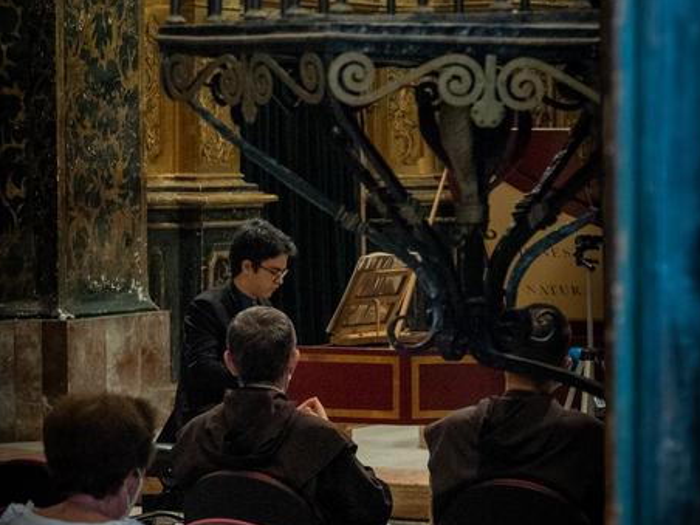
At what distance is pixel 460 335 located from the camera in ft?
8.62

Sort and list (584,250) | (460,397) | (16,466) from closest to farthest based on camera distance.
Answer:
1. (584,250)
2. (16,466)
3. (460,397)

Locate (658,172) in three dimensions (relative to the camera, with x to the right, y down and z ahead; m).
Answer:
(0.23, -0.07, 1.64)

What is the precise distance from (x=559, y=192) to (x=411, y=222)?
0.62ft

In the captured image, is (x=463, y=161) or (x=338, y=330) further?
(x=338, y=330)

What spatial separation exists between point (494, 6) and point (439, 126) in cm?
28

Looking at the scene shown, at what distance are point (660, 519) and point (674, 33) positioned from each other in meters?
0.37

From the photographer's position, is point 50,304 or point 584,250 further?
point 50,304

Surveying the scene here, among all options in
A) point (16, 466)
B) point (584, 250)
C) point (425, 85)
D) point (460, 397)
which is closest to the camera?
point (425, 85)

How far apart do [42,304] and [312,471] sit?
466cm

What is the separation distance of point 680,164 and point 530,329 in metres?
1.08

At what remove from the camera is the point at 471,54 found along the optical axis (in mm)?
2593

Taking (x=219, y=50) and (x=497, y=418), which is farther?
(x=497, y=418)

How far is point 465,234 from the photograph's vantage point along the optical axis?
2.62 metres

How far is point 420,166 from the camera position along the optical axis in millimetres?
13808

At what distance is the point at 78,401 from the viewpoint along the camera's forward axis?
3966mm

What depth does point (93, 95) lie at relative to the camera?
31.7ft

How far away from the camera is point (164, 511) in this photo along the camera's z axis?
601cm

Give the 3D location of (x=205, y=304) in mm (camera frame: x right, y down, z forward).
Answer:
(-465, 135, 6986)

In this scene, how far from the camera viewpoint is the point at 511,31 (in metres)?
2.57

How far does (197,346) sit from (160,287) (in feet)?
13.3

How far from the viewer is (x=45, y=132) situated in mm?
9509

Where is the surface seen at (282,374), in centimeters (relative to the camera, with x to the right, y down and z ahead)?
(-16, 27, 520)
